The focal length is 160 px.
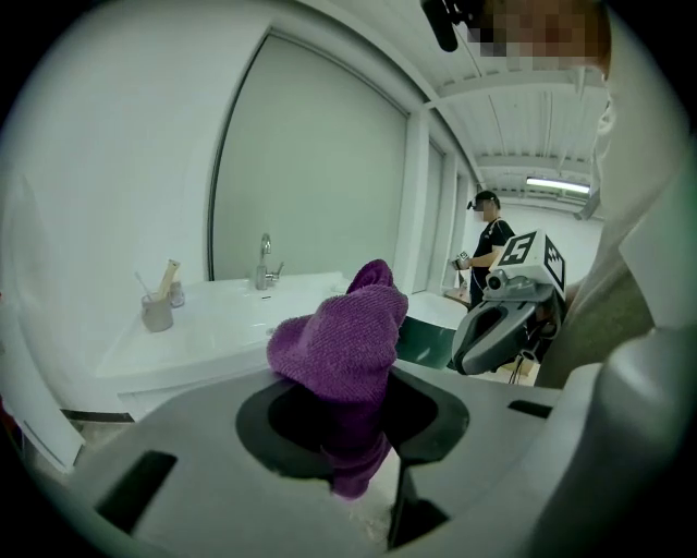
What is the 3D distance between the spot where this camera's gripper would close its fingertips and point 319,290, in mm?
733

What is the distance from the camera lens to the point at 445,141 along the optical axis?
1.60 meters

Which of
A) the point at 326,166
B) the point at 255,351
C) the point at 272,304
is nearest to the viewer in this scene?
the point at 255,351

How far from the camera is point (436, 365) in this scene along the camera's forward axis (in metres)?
0.98

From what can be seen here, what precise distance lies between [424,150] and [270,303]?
194.3cm

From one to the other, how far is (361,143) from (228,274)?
131.1cm

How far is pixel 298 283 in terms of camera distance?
85.0 cm

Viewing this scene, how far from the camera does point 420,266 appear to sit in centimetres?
202.2

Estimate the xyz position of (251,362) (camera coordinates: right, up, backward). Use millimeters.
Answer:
(-205, -177, -295)

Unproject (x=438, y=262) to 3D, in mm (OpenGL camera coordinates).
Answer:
(1311, 242, -2222)

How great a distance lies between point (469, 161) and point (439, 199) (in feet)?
3.56

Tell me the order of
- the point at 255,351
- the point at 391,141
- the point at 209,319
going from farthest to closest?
1. the point at 391,141
2. the point at 209,319
3. the point at 255,351

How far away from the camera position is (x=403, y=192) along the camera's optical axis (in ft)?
4.93

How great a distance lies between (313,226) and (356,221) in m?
0.37

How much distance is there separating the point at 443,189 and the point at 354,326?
2722mm

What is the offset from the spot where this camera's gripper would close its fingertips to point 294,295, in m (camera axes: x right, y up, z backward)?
(-0.250, -0.024, -0.604)

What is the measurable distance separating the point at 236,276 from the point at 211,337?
53.4 centimetres

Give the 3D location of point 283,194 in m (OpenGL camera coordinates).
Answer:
(-0.372, 0.483, -0.847)

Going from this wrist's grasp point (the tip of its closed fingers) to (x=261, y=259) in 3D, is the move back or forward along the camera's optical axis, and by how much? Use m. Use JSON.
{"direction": "forward", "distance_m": 0.569}

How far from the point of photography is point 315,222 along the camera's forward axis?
101.3 cm

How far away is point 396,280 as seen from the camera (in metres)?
1.67

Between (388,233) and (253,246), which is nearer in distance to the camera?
(253,246)

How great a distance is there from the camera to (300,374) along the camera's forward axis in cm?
6.5

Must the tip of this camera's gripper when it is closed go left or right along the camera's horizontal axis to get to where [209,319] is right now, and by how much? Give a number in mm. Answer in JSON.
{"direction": "left", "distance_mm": 438}

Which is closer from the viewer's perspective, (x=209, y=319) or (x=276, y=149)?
(x=209, y=319)

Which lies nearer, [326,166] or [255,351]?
[255,351]

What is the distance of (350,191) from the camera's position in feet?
3.68
